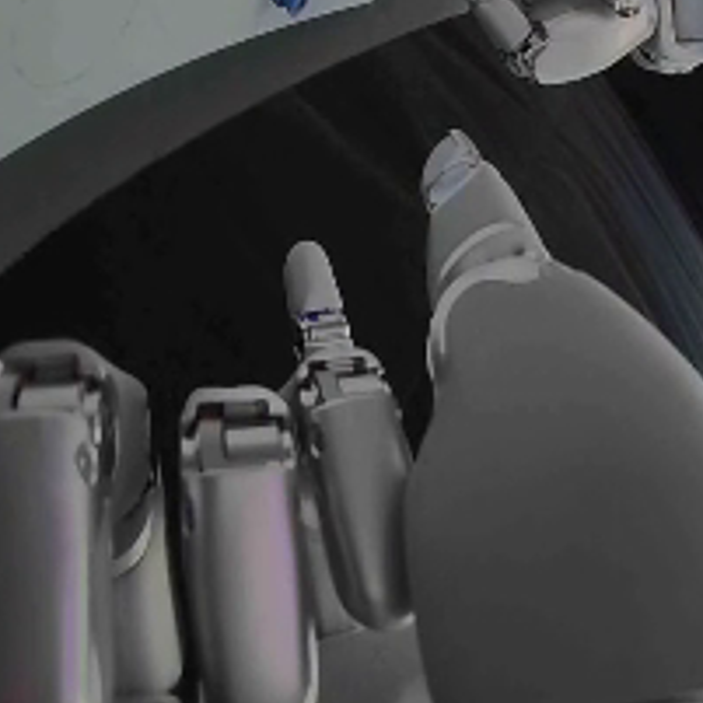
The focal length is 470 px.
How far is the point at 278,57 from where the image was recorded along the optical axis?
0.361 meters

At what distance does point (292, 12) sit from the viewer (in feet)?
0.889

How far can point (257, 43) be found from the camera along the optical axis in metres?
0.319

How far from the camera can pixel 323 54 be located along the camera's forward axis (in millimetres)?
425

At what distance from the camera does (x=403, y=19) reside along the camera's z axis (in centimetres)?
51.8

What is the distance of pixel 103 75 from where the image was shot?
0.677 feet

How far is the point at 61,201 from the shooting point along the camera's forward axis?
0.843ft

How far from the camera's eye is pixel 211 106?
1.099 ft

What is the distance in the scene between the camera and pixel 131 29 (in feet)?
0.654
